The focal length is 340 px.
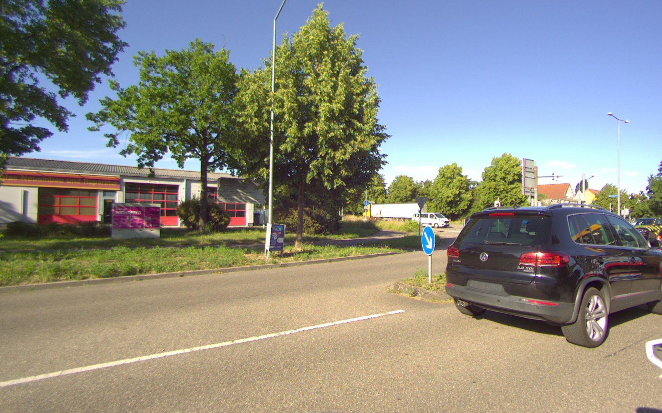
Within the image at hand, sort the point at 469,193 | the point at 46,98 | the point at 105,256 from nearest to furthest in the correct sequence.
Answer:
the point at 46,98
the point at 105,256
the point at 469,193

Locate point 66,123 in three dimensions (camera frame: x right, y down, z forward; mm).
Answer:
(-7992, -2477, 10161)

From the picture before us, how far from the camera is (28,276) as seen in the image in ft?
25.0

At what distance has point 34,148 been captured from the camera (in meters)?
15.7

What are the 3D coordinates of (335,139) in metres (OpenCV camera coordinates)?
(0.08, -2.32, 11.77)

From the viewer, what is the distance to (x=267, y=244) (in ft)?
37.6

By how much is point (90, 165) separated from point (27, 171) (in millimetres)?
4077

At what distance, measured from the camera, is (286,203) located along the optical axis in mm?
23142

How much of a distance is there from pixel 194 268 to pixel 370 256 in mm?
6440

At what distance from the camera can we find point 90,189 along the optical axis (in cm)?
2598

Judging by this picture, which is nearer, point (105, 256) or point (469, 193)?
point (105, 256)

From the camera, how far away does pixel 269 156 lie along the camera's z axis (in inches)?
473

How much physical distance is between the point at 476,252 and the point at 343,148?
26.6 ft

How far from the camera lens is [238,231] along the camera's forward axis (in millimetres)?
19742

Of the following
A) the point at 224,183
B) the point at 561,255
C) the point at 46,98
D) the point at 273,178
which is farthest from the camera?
the point at 224,183

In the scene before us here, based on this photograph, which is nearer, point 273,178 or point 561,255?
point 561,255

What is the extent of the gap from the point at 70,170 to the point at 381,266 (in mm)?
25602

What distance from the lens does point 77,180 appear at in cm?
2528

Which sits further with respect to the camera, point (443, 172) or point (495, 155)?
point (443, 172)

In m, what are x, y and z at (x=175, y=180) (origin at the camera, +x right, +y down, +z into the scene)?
(-13.50, -2.34, 28.99)

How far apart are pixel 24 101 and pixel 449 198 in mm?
69272

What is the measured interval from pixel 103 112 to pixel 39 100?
30.3ft

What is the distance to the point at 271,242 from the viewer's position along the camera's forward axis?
11.6 metres
